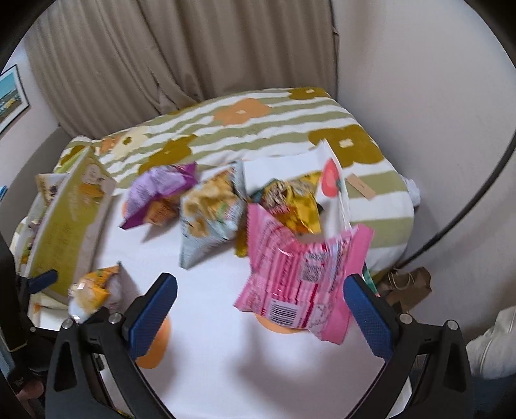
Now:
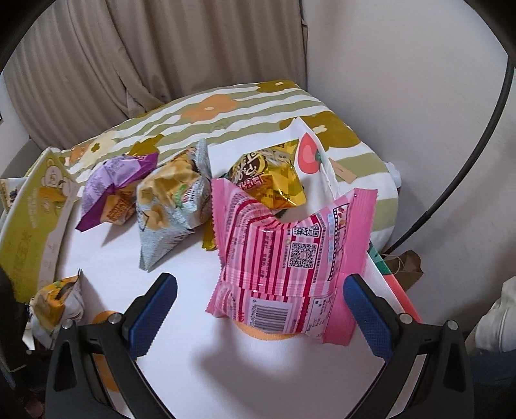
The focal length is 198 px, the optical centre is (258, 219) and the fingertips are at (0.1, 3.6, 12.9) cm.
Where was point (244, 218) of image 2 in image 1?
[272, 241]
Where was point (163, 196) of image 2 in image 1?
[206, 211]
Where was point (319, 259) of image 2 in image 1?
[323, 277]
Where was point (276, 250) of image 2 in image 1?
[293, 268]
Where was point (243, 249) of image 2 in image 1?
[270, 264]
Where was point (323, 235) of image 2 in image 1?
[328, 260]
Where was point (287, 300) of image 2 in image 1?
[297, 303]
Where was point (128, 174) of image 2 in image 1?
[172, 185]
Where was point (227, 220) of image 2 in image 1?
[260, 241]
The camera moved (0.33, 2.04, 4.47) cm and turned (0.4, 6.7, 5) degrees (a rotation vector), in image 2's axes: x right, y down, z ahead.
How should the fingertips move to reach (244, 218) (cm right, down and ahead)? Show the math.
Match in image 1: (272, 241)
Lens distortion: small
Without the rotation = (272, 241) rotated by (-0.4, -6.7, -5) degrees = (251, 242)
Disparity in y = 242 - 218 = 24 px
Pixels from centre = 242 - 219 = 23 px
Depth = (focal length * move down - pixels from centre * move ahead) / disparity = (198 * 2.04 - 23 * 4.47) / 24 = (403.92 - 102.81) / 24 = 301.11 / 24 = 12.5 cm
Right of the camera = (x - centre x) * depth / focal length = (244 - 258) * 12.5 / 198 = -0.9 cm
Down from the camera = (y - centre y) * depth / focal length = (218 - 219) * 12.5 / 198 = -0.1 cm
Offset = (right, down, depth) - fingertips = (-0.9, -0.1, 12.5) - (0.1, 3.6, 12.9) = (-1.0, -3.7, -0.4) cm
Would closing now pinch that exact spot? no
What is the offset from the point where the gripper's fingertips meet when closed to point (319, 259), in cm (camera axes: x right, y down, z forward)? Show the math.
Match in image 1: (323, 277)
Lens distortion: too large to triangulate
Estimated depth ≈ 11.0 cm
Right of the camera ≈ 3.6 cm
Down from the camera ≈ 2.3 cm
Offset = (right, down, depth) - fingertips = (3.6, 2.3, 11.0) - (0.1, 3.6, 12.9) = (3.5, -1.3, -1.9) cm
Would closing now pinch that exact spot? maybe
